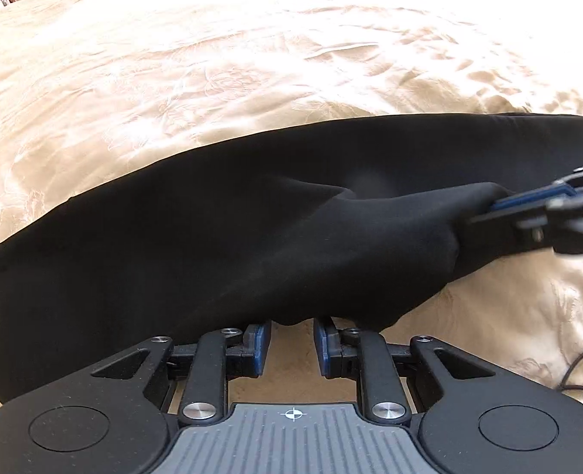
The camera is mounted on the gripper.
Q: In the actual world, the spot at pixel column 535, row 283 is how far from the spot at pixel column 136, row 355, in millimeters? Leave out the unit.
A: 260
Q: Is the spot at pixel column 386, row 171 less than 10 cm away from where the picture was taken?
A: No
